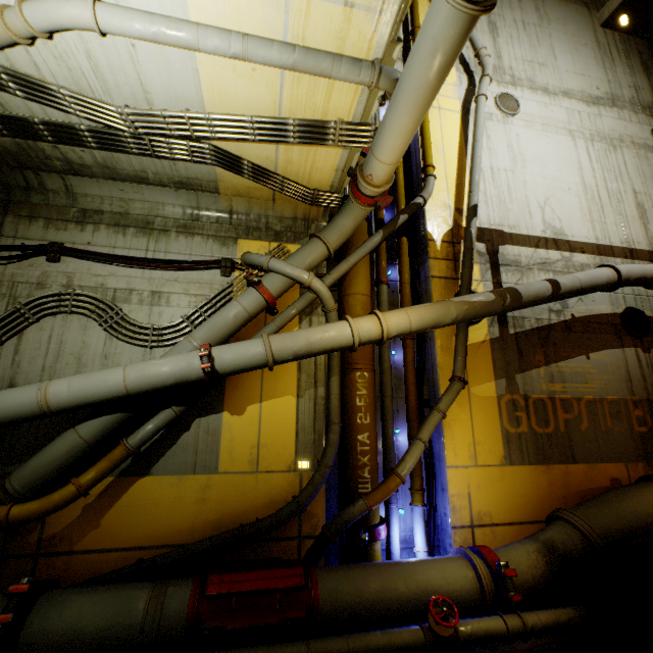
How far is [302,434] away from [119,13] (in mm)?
6104

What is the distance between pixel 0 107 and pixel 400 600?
8.95 meters

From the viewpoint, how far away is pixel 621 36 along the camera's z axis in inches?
456

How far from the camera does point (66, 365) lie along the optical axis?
18.2 feet

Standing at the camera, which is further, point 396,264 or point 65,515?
point 396,264

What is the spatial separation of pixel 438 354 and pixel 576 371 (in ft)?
11.5

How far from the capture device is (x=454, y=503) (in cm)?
627

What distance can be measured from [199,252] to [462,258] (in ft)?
18.5

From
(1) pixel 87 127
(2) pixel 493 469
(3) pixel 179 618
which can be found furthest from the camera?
(2) pixel 493 469

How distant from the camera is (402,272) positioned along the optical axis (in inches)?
292

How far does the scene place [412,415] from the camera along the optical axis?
659 cm

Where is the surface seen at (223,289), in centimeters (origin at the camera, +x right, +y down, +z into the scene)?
(-199, -72, 635)

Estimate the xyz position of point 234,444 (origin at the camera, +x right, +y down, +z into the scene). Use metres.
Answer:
(-1.63, 2.08, 5.77)

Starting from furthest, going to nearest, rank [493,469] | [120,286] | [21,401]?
1. [493,469]
2. [120,286]
3. [21,401]

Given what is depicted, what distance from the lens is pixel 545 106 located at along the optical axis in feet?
32.0

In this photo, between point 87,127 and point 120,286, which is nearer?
point 87,127

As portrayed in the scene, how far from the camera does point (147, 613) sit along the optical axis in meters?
3.97

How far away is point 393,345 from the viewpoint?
733 cm

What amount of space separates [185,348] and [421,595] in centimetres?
505

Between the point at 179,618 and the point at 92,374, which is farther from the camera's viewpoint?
the point at 92,374

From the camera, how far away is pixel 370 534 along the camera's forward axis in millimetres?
5492

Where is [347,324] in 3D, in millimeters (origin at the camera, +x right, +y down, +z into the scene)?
(351, -26, 5477)

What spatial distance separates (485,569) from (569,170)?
1023cm
